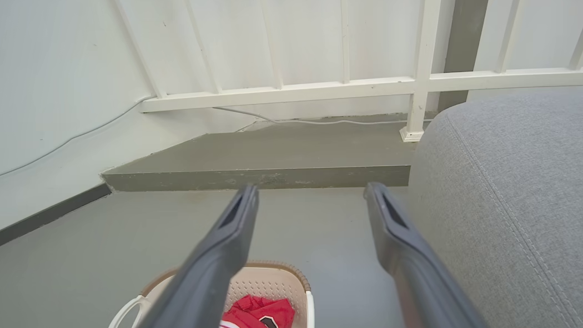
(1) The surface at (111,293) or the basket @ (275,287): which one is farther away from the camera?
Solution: the surface at (111,293)
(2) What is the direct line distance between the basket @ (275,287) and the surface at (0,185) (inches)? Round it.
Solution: 34 in
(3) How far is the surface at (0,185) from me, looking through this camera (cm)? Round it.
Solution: 76 cm
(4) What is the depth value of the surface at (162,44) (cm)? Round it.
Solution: 86 cm
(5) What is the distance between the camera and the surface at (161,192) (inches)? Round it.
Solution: 36 in
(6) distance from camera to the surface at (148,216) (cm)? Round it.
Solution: 82 cm
